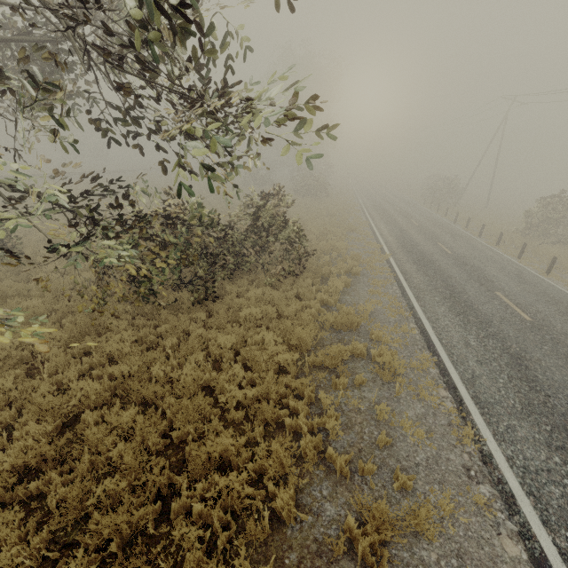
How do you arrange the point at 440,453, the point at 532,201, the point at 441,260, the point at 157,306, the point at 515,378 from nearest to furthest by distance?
the point at 440,453, the point at 515,378, the point at 157,306, the point at 441,260, the point at 532,201

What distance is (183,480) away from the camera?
15.4 ft

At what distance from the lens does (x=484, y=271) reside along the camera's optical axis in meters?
14.0

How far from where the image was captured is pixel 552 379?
23.1ft

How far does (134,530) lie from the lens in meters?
4.14

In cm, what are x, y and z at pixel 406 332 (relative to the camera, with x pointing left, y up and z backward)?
(-385, -152, -895)

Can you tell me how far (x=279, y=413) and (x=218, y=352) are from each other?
249cm

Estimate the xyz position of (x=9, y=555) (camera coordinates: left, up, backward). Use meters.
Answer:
(3.35, -3.31, -3.47)

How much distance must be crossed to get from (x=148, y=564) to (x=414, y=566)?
3579 mm

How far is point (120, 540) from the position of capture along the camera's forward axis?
3898 millimetres

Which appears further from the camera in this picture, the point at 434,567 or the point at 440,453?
the point at 440,453

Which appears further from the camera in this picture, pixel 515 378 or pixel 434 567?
pixel 515 378

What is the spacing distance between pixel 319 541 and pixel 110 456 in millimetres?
3711

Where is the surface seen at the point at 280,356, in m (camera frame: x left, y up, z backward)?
(0.08, -1.75, -6.88)

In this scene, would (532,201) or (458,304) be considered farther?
(532,201)

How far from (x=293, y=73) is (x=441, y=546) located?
6.42m

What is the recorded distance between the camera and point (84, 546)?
3852mm

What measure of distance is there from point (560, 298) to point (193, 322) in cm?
1452

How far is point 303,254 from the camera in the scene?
1180cm

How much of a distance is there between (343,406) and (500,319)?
7.18 metres

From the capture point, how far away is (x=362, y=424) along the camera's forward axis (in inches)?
229

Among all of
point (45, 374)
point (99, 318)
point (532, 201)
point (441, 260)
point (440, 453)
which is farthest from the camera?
point (532, 201)
